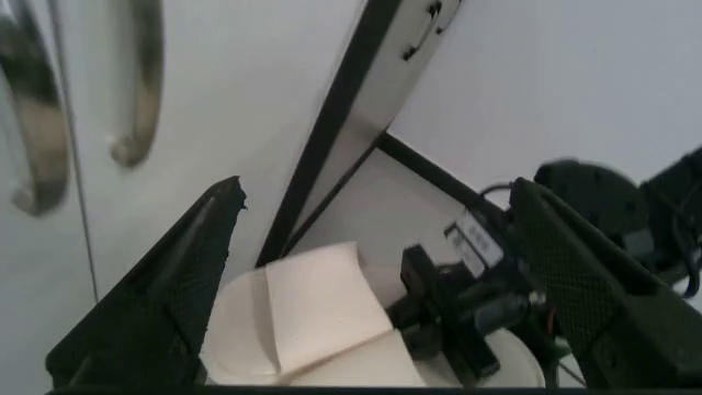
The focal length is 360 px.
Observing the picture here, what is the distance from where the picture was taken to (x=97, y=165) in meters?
0.217

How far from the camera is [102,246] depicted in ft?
0.830

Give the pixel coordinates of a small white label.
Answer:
[472,237]

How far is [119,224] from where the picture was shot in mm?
257

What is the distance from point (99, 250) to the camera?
25.3cm
